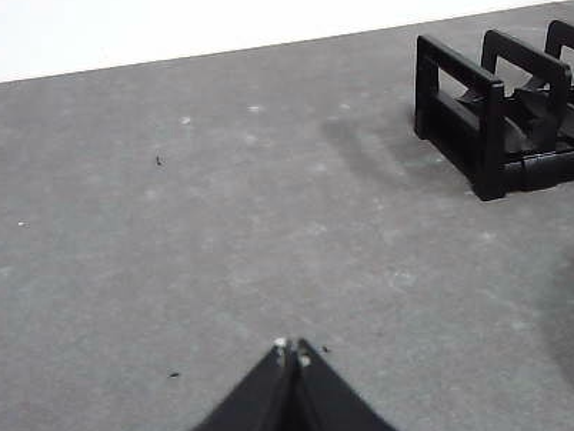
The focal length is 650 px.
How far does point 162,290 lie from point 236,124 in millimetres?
236

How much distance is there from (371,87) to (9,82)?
1.306ft

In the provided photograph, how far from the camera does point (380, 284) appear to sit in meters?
0.35

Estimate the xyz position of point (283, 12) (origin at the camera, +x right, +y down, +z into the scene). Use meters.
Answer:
(-0.004, -0.235, 0.757)

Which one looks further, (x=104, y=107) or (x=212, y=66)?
(x=212, y=66)

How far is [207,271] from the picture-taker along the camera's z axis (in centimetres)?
37.5

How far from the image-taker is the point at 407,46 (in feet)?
2.37

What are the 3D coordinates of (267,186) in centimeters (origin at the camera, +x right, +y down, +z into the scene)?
(-1.4, -2.1, 46.2)

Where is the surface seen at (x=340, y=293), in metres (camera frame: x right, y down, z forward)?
(0.029, 0.042, 0.348)

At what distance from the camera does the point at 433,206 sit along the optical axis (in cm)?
41.8

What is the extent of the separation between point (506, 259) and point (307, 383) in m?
0.28

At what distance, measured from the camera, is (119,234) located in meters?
0.42

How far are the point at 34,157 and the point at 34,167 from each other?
20 mm

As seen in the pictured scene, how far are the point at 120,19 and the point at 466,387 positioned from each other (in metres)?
0.58

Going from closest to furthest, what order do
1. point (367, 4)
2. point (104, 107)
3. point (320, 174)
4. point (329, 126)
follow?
point (320, 174) < point (329, 126) < point (104, 107) < point (367, 4)

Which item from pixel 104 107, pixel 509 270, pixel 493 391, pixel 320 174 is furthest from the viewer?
pixel 104 107

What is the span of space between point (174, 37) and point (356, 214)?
417 millimetres

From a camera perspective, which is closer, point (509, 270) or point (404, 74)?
point (509, 270)

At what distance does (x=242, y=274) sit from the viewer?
1.214 feet

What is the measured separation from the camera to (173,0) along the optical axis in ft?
2.36

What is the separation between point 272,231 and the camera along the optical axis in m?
0.41

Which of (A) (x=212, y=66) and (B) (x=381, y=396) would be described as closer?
(B) (x=381, y=396)

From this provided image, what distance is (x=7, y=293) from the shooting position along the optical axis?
1.219 ft
